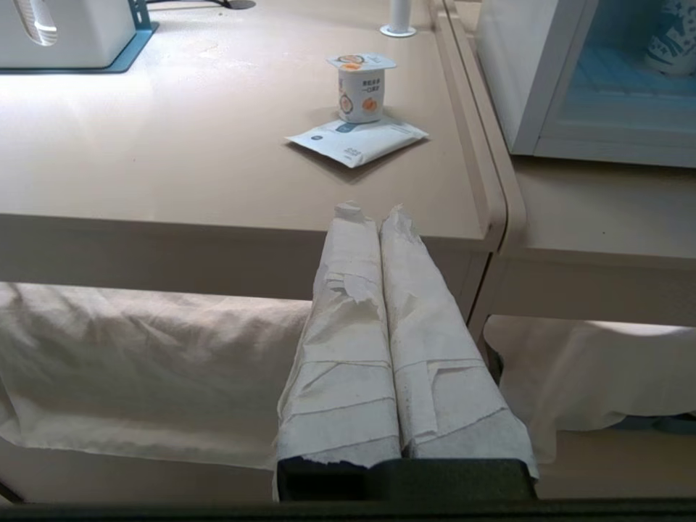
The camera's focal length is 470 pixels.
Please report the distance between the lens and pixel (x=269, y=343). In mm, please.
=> Roughly 705 mm.
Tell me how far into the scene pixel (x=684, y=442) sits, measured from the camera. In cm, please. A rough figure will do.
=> Roughly 80 cm.
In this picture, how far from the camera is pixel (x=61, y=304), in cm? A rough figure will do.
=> Roughly 74 cm.
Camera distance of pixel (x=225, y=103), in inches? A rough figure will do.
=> Roughly 22 in.
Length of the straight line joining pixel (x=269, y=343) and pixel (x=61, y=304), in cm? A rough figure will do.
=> Roughly 34 cm.
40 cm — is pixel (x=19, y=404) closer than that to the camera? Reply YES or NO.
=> NO.
